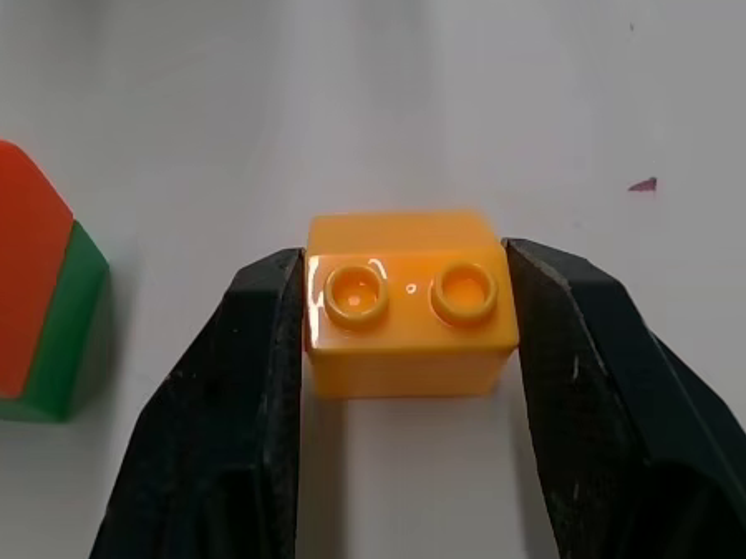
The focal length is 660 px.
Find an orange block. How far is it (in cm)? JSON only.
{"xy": [408, 317], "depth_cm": 9.0}
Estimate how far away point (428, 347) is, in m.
0.089
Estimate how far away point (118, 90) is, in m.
0.150
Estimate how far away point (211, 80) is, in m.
0.151
